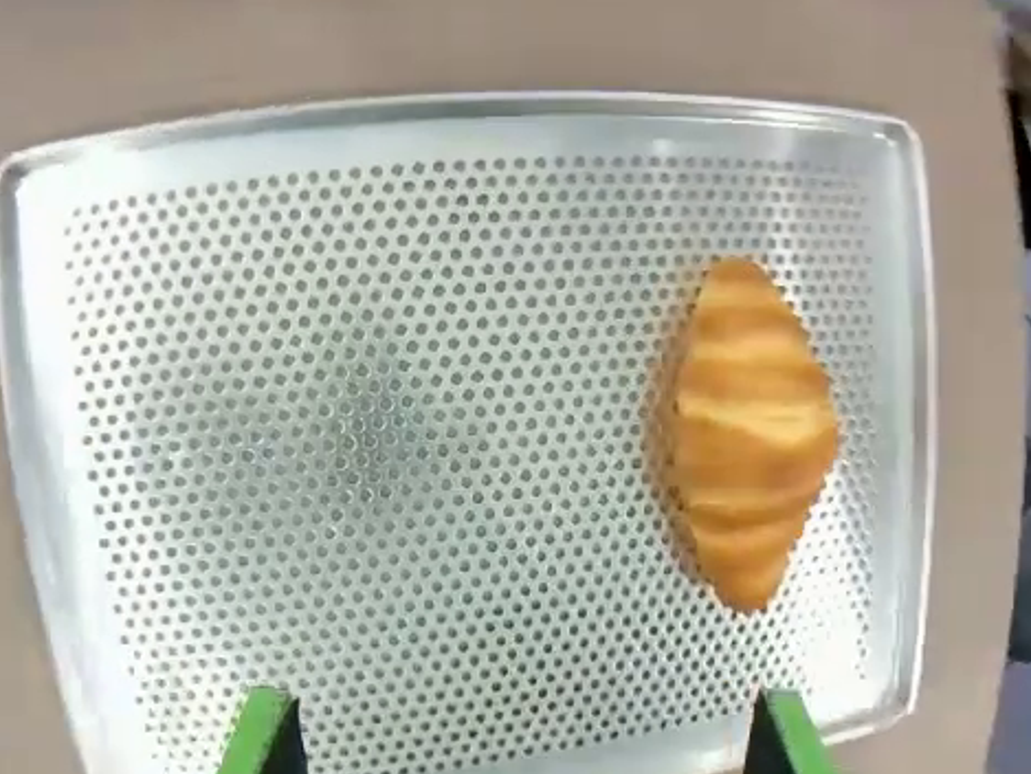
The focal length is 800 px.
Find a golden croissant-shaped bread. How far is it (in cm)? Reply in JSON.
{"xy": [752, 427], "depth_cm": 29.3}
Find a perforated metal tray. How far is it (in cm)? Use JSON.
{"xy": [368, 423], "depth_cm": 30.8}
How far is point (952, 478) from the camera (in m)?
0.375
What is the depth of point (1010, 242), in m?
0.360
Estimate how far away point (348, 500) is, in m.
0.314
